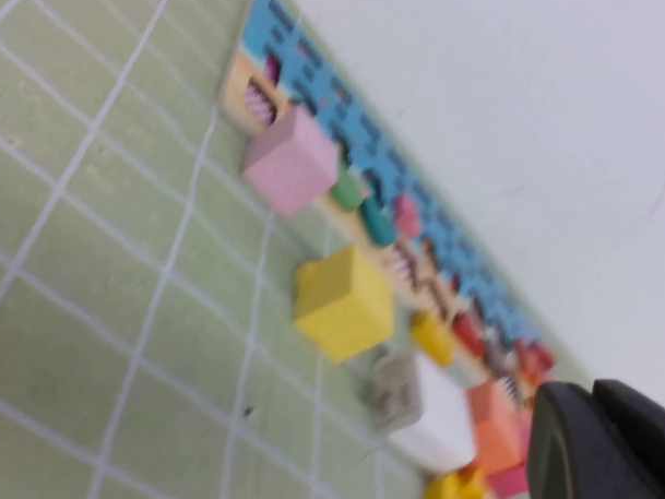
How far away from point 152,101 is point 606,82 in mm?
453

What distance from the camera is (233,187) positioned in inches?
12.59

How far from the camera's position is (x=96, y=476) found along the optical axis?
182 millimetres

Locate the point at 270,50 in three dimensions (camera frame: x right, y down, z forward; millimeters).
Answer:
(-40, -128, 432)

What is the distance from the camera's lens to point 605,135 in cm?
63.0

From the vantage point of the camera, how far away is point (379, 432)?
0.325m

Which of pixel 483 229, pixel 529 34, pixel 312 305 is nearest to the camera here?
pixel 312 305

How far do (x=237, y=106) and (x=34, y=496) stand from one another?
0.237 meters

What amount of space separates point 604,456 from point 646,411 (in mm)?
19

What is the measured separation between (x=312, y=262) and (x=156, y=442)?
0.140 meters

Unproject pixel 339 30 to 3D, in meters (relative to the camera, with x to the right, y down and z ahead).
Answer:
(0.006, -0.191, 0.585)

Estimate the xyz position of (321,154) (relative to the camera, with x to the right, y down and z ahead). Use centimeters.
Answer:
(-0.5, -4.8, 33.5)

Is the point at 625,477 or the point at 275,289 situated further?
the point at 275,289

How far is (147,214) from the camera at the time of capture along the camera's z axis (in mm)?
255

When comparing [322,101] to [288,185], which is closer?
[288,185]

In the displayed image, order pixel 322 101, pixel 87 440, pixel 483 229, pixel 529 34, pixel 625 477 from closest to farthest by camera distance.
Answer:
pixel 625 477, pixel 87 440, pixel 322 101, pixel 529 34, pixel 483 229

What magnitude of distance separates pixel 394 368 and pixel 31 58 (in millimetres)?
217

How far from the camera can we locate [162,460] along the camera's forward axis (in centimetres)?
20.4

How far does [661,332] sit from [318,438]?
2.007ft

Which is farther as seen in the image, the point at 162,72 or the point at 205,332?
the point at 162,72

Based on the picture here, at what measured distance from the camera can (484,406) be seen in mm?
380

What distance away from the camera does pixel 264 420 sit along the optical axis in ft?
0.839

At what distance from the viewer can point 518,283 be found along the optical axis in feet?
2.389
